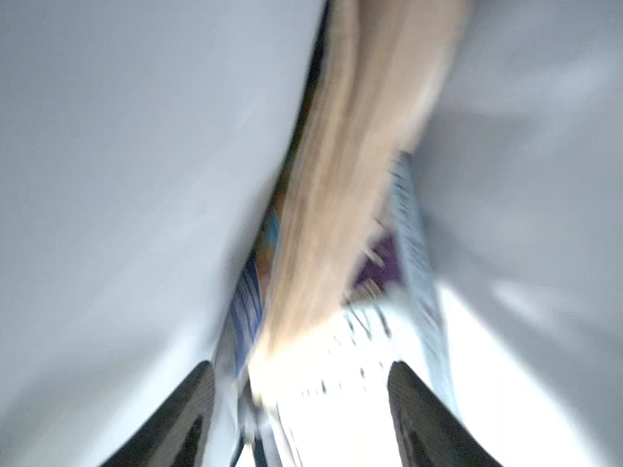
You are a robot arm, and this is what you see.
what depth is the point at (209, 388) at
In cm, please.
approximately 9.0 centimetres
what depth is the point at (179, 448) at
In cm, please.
approximately 7.0 centimetres
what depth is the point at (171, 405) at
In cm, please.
approximately 7.2 centimetres
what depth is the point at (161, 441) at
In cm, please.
approximately 6.2 centimetres
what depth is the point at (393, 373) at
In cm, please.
approximately 9.4 centimetres
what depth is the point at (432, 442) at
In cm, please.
approximately 6.8 centimetres
